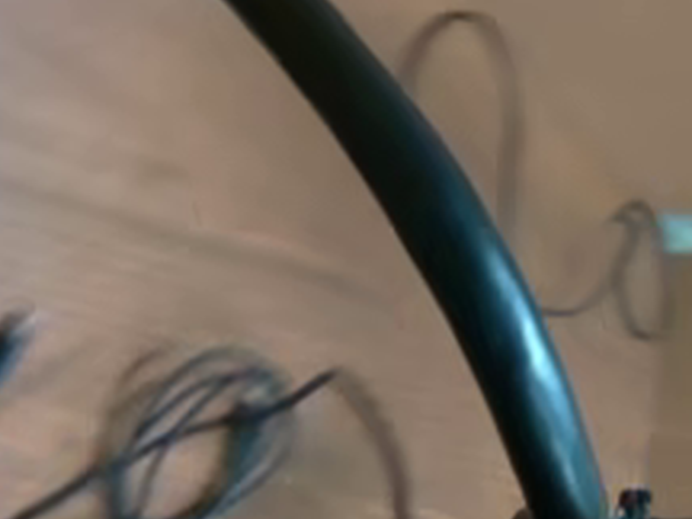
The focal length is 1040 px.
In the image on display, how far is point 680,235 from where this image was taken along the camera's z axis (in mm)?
1175

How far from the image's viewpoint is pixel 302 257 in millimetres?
616

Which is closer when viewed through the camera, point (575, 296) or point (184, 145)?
point (184, 145)

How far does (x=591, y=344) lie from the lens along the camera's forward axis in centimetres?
98.3

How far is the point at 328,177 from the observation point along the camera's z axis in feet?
2.083

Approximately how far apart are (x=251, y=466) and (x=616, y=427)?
555mm

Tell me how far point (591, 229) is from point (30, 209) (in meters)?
0.627

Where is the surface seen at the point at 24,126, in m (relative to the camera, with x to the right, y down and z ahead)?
(-0.127, -0.055, 0.464)

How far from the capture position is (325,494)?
63.6 centimetres

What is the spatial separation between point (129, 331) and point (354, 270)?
0.179 m

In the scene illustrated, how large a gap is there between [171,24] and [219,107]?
0.050 meters

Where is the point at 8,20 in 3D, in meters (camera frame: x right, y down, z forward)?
(-0.132, -0.097, 0.457)

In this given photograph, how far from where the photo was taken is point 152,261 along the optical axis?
0.522m

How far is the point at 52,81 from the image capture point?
475mm

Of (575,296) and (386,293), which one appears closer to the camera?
(386,293)

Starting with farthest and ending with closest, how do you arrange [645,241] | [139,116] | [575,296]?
1. [645,241]
2. [575,296]
3. [139,116]

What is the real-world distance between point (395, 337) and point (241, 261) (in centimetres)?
15.9

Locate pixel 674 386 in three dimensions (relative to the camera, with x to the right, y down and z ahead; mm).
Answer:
(365, 144, 1134)

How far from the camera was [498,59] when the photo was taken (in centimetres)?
81.8

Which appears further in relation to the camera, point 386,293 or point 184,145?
point 386,293

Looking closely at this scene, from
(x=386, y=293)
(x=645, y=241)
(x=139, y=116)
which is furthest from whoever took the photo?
(x=645, y=241)

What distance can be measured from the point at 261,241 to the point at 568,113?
0.444m

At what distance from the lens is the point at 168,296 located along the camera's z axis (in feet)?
1.740
